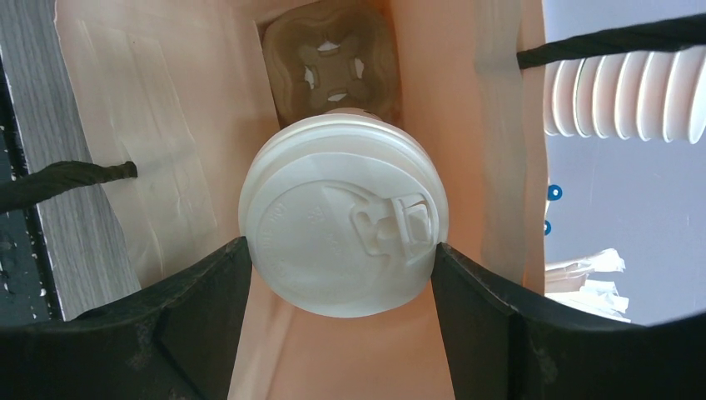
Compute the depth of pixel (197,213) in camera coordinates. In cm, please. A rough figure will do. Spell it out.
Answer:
Fourteen centimetres.
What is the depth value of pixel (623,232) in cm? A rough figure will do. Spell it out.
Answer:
Fifty-nine centimetres.
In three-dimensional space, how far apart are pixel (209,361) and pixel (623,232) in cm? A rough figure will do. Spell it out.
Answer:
Seventy centimetres.
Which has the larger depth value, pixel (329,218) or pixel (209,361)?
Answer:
Pixel (329,218).
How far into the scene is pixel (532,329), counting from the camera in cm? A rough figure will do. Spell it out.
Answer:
Seven centimetres.
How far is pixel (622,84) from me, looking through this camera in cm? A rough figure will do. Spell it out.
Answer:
Thirty-one centimetres.
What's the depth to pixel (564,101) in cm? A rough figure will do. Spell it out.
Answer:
Thirty-five centimetres.
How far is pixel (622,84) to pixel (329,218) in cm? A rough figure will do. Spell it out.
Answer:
Thirty-two centimetres.
